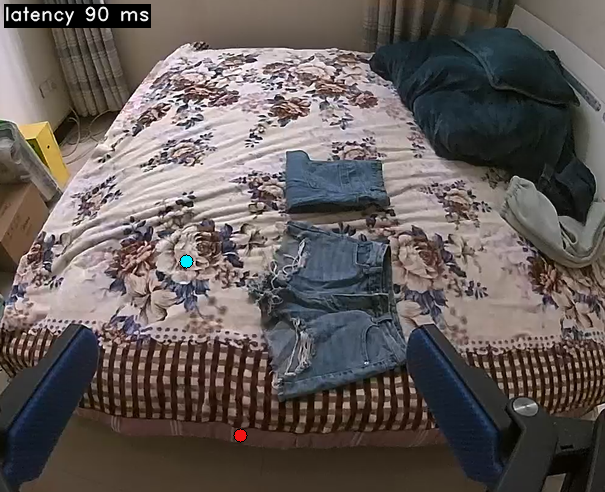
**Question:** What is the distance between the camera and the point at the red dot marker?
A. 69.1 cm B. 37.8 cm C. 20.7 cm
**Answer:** A

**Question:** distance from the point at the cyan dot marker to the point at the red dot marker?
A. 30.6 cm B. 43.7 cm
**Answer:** B

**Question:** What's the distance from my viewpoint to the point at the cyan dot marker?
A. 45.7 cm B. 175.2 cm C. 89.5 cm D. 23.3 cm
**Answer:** C

